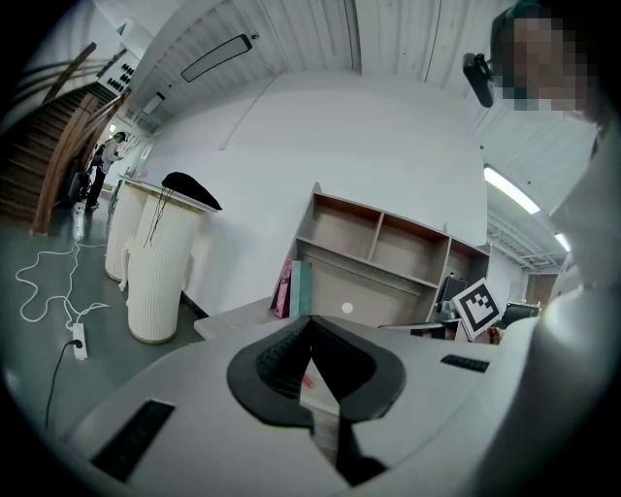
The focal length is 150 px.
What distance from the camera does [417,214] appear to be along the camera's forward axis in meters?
0.622

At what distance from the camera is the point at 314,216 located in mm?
746

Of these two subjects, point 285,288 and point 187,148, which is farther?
point 187,148

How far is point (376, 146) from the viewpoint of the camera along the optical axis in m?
0.720

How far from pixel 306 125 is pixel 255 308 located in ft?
3.792

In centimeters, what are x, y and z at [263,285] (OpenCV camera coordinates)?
(-24.4, 22.1, 76.0)

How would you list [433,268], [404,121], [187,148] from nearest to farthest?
[433,268] → [404,121] → [187,148]

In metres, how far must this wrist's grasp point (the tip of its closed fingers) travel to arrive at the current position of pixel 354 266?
0.581

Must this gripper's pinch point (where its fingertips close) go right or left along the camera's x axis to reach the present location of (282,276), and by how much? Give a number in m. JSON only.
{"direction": "left", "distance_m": 0.109}

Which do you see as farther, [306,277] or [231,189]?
[231,189]

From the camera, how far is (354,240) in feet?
2.238

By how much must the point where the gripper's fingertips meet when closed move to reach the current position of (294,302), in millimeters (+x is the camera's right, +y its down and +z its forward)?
(-61, 164, 424)

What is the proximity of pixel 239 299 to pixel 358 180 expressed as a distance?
0.949 m

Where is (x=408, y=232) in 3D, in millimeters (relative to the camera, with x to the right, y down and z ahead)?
(473, -60, 609)

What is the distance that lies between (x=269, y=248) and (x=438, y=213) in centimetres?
91.2

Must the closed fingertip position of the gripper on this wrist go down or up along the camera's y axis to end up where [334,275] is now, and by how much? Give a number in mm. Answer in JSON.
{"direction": "down", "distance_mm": 89}

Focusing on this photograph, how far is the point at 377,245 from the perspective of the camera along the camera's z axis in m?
0.653

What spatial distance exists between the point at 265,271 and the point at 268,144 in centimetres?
88.0

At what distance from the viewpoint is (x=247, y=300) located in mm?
771

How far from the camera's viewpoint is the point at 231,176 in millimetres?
946

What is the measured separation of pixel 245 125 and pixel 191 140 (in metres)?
0.903

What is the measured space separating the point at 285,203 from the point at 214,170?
77.8 centimetres

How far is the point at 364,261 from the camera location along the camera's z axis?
53.3 centimetres

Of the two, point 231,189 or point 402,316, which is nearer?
point 402,316

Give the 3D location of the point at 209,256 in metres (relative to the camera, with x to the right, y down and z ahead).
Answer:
(-0.678, 0.079, 0.889)

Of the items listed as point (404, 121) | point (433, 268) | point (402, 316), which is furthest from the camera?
point (404, 121)

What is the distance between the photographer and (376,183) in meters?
0.691
